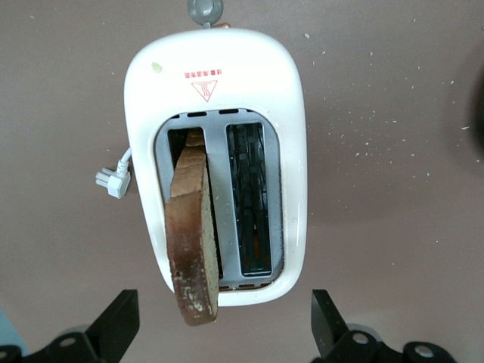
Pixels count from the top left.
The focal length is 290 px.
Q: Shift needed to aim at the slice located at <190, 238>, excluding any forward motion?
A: Left by 18mm / up by 34mm.
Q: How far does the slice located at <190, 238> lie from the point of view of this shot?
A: 156mm.
